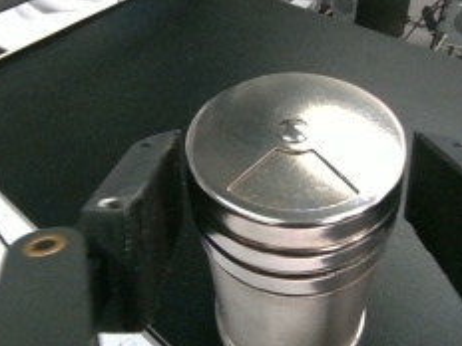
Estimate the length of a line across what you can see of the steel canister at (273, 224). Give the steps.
Actual size ≈ 3.1 cm
Opposite edges: (198, 224), (391, 224)
Size in pixels = 391 − 198 = 193 px
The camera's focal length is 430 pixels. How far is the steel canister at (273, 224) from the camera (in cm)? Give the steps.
Depth = focal length × actual size / size in pixels = 430 × 3.1 / 193 = 6.9 cm
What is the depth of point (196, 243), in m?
0.15
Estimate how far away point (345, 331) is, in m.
0.09
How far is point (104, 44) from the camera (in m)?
0.26
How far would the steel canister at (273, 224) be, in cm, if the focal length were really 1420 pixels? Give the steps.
Depth = focal length × actual size / size in pixels = 1420 × 3.1 / 193 = 22.8 cm
